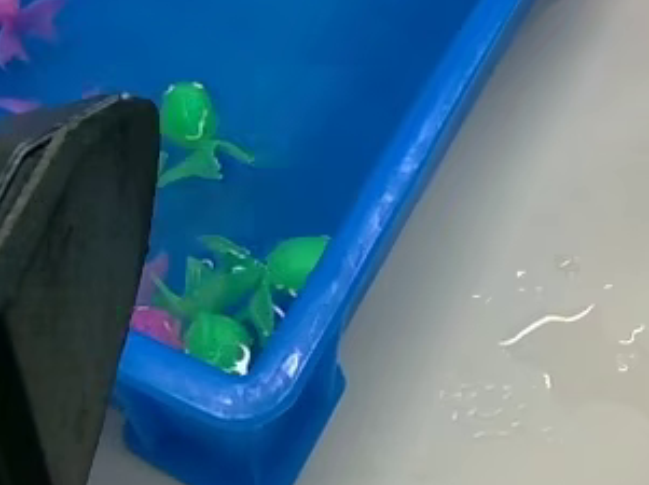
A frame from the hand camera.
So which is further, pixel x=42, y=460 or pixel x=341, y=80?
(a) pixel x=42, y=460 (b) pixel x=341, y=80
b
So which is further, pixel x=594, y=20 or pixel x=272, y=313?
(a) pixel x=594, y=20 (b) pixel x=272, y=313
a
Work out how far pixel x=576, y=423 is from the camera's viewpoint.
(a) 0.254 meters (b) 0.368 meters
a
Estimate the true distance between pixel x=576, y=423 and pixel x=272, y=313.
(a) 0.176 meters (b) 0.316 meters (c) 0.099 meters (d) 0.566 meters
c
I want to know how far pixel x=427, y=479 is from the camera.
(a) 0.138 meters (b) 0.770 meters (c) 0.434 meters (d) 0.244 meters
d
In this picture, how far from the camera is pixel x=587, y=421?
(a) 0.449 meters (b) 0.082 meters (c) 0.254 meters (d) 0.144 meters
c
